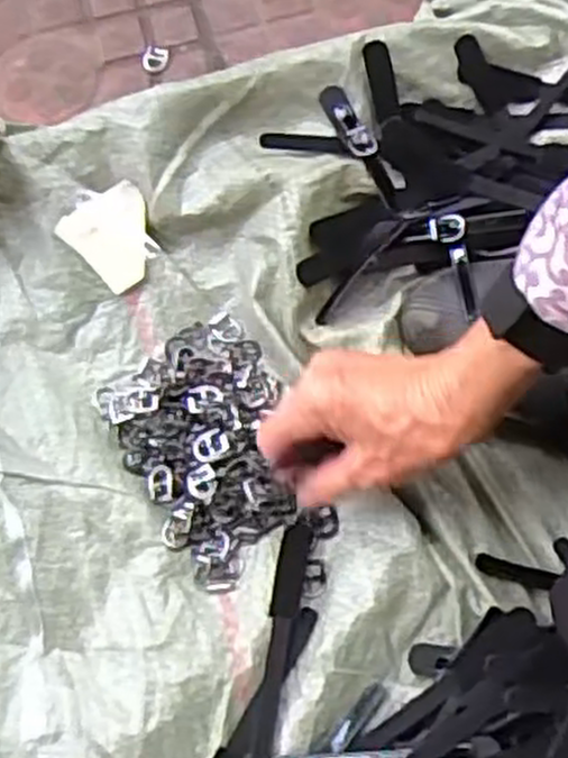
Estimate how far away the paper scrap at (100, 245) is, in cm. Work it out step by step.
Edge pixels: (76, 203), (146, 275)
Actual size ~ 6.5 cm
Size in the image = sqrt((146 - 76)**2 + (275 - 203)**2) = 100 px
Focal length ~ 900 px
Depth = focal length * actual size / size in the image = 900 * 6.5 / 100 = 58.5 cm
